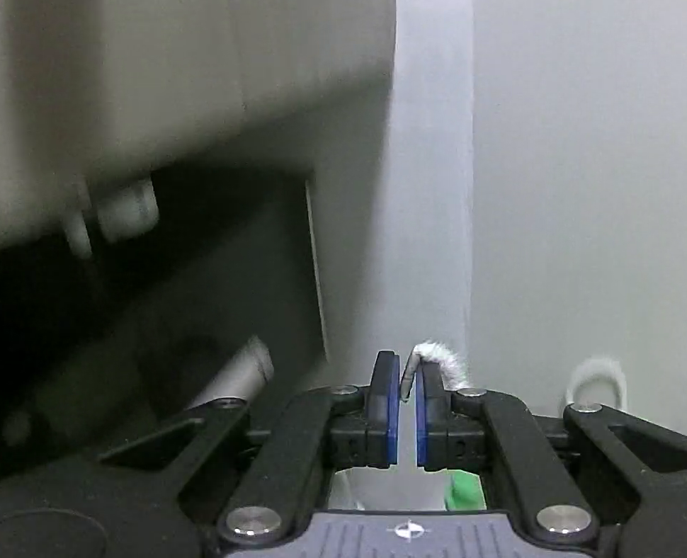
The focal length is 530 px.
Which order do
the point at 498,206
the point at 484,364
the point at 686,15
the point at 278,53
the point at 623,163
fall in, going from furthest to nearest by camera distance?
the point at 484,364
the point at 498,206
the point at 623,163
the point at 686,15
the point at 278,53

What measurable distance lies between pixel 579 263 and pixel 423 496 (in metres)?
0.386

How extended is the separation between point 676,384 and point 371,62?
0.416 metres

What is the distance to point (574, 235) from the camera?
0.417 m

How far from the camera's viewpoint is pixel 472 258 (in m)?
0.466

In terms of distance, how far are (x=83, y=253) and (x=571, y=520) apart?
352mm

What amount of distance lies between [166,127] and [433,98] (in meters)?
0.282

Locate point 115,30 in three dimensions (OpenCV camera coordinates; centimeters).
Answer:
(-7.8, -7.9, 14.8)

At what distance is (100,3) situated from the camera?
138mm

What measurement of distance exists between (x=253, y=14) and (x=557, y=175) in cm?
28.7

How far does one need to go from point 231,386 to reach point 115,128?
20.9cm

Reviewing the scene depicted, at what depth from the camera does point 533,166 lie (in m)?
0.405

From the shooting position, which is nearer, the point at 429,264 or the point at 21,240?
the point at 21,240

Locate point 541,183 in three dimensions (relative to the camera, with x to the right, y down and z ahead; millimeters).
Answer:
(163, -79, 409)

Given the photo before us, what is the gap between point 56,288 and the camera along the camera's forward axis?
0.969 ft

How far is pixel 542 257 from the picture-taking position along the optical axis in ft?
1.439

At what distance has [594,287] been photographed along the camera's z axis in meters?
0.432

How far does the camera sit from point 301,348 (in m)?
0.497

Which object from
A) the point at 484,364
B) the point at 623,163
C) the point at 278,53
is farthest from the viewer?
the point at 484,364

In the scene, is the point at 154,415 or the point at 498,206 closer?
the point at 154,415

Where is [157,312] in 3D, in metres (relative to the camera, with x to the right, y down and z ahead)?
(-0.111, 0.021, 0.301)

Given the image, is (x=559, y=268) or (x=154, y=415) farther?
(x=559, y=268)

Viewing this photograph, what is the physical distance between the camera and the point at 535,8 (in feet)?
1.130
